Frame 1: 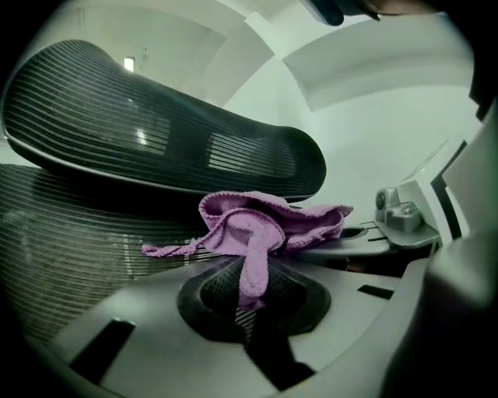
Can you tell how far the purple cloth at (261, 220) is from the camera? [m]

0.098

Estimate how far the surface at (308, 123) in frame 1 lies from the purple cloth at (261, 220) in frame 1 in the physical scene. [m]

0.398

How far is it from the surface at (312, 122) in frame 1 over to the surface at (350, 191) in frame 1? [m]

0.277

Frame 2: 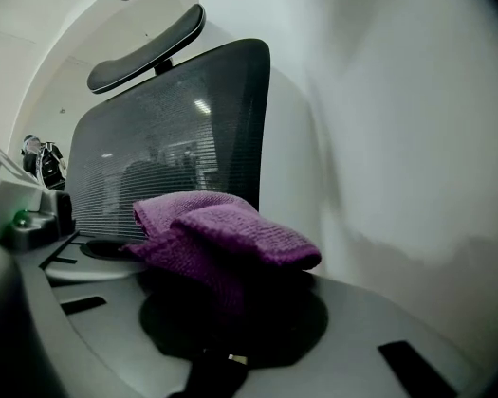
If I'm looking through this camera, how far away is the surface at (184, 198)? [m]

0.110

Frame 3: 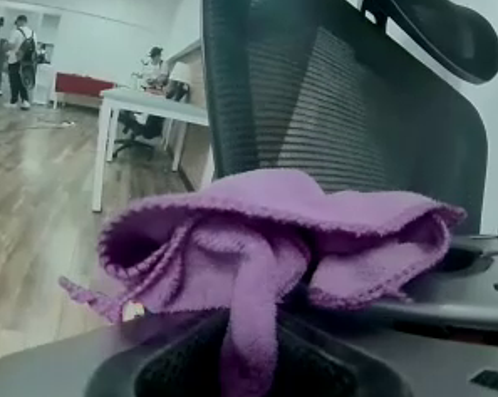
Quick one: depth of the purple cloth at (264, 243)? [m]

0.096

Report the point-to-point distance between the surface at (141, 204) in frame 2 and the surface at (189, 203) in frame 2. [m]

0.045

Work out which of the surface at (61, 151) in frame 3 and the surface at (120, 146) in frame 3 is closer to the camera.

surface at (61, 151) in frame 3

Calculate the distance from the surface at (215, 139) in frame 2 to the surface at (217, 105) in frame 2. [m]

0.065

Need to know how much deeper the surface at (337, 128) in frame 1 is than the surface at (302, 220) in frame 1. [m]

0.183

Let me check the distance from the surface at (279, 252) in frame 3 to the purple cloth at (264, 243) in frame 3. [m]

0.008

